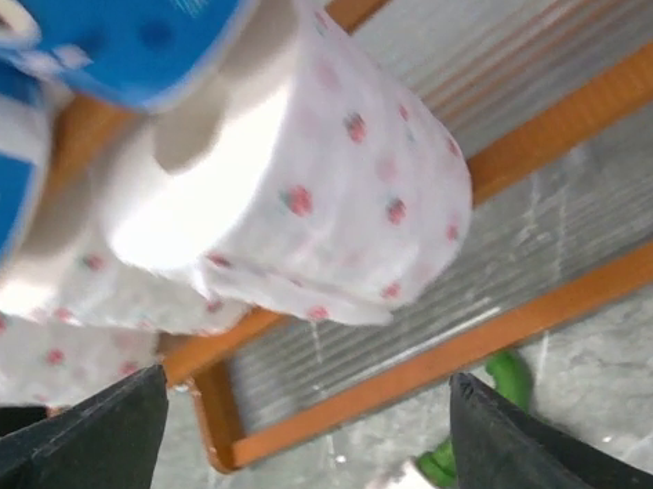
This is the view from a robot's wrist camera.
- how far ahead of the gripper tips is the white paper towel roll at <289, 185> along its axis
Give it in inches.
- 3 in
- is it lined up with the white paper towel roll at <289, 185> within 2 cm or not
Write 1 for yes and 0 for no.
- 1
